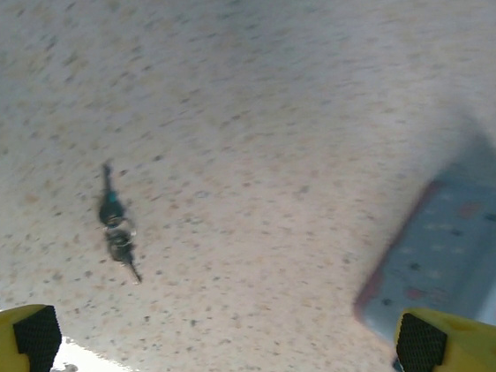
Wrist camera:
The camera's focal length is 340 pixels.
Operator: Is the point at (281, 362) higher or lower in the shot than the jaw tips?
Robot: Lower
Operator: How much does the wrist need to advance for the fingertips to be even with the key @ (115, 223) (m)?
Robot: 0.080 meters
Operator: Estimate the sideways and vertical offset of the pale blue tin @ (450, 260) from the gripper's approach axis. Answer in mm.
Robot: Right by 143 millimeters / down by 61 millimeters
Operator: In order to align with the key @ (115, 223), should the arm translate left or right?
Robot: Left
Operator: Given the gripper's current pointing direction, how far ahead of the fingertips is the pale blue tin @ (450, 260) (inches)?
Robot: 4.3 inches
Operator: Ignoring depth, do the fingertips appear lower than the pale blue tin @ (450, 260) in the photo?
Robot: Yes
